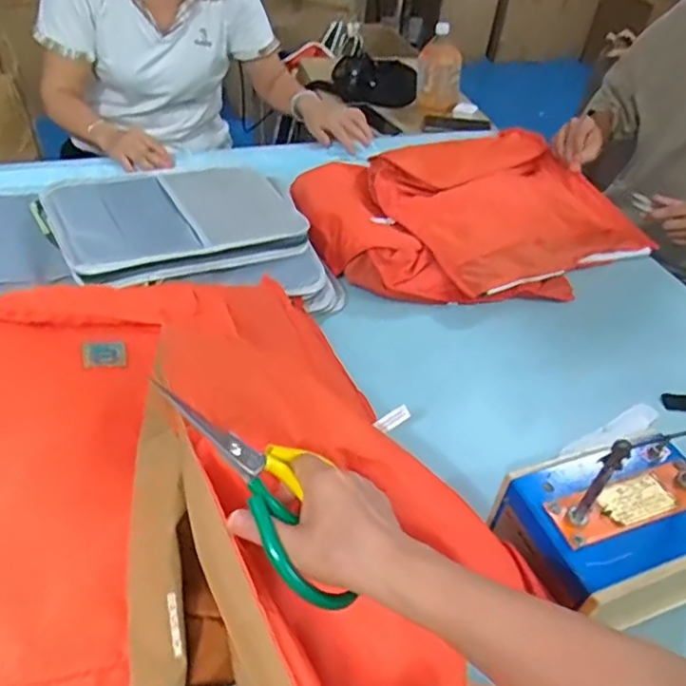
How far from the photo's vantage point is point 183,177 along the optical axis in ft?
2.860

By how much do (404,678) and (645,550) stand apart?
8.70 inches

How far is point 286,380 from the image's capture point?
515mm

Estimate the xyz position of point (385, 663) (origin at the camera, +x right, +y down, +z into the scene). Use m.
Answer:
(0.031, 0.234, 0.444)

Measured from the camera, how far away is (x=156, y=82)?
3.991 ft

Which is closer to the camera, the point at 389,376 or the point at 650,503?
the point at 650,503

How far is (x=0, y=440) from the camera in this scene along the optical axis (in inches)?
18.20

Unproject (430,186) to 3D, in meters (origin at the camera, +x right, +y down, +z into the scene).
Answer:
(0.140, -0.249, 0.968)

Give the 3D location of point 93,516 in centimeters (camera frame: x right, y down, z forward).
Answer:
(-18.0, 12.5, 44.0)

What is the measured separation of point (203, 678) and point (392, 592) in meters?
0.164

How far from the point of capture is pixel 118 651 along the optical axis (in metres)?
0.402

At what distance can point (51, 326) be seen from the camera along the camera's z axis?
1.770 ft

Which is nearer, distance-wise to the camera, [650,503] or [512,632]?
[512,632]

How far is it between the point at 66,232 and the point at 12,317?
0.249 metres

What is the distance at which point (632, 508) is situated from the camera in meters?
0.519

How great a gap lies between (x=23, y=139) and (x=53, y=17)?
0.282 m

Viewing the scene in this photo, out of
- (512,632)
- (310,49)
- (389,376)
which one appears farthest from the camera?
(310,49)

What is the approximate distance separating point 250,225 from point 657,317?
2.023 ft

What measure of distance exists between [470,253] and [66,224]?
1.773 ft

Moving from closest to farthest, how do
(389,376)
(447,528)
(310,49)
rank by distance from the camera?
(447,528) < (389,376) < (310,49)

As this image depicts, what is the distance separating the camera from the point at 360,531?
0.365 meters

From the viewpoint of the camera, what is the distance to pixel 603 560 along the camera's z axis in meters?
0.481
